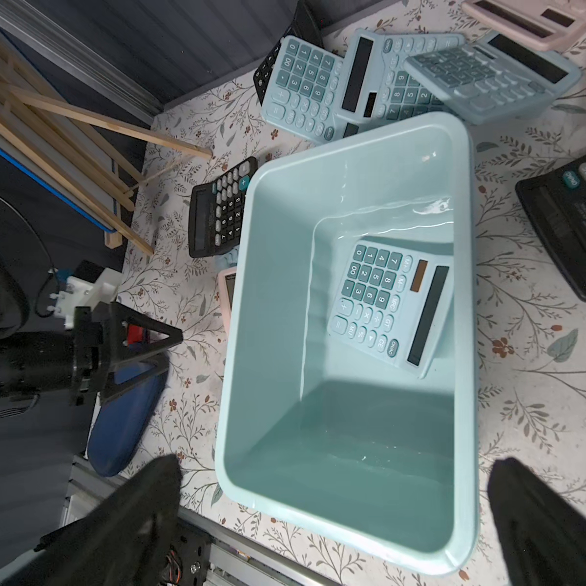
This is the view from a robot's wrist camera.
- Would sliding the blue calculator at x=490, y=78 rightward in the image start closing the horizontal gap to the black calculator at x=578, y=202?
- yes
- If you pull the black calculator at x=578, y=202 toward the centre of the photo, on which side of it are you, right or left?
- left
